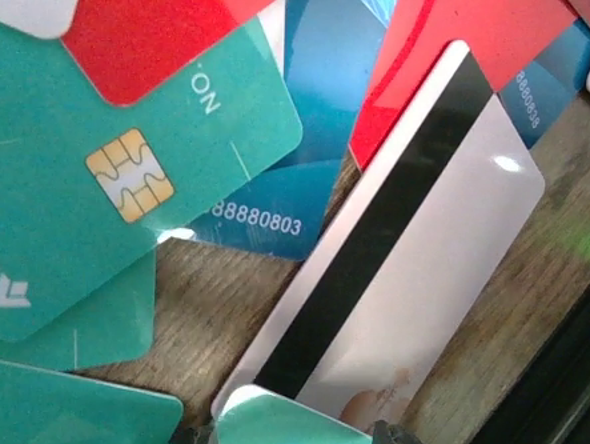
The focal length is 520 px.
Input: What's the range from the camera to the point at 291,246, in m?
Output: It's 0.093 meters away.
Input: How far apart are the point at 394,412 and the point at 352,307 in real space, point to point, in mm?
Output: It's about 37 millimeters.
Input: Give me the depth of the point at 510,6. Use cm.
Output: Maybe 10.9 centimeters.
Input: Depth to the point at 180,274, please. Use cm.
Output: It's 8.4 centimeters away.
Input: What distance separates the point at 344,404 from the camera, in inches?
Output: Around 4.5 inches.
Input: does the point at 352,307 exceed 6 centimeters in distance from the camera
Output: yes
